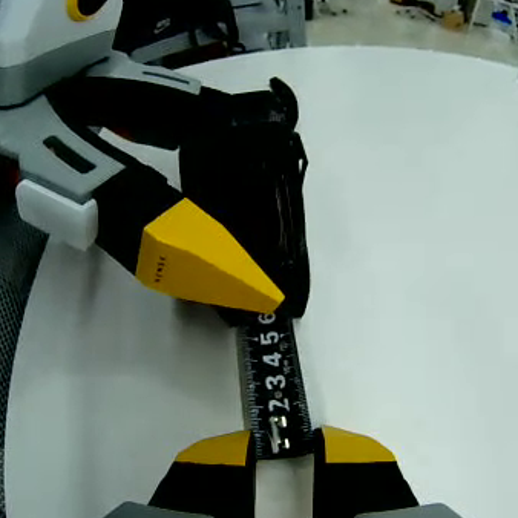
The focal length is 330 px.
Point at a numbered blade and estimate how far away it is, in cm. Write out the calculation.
Position in the image: (273, 388)
Edges: (243, 391), (302, 381)
Apparent span = sqrt((302 - 243)^2 + (391 - 381)^2) = 60 px
Real span: about 2.5 cm
Depth = focal length * real span / apparent span = 330 * 2.5 / 60 = 13.8 cm
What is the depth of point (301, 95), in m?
0.285
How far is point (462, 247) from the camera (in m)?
0.174
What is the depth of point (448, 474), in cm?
10.9
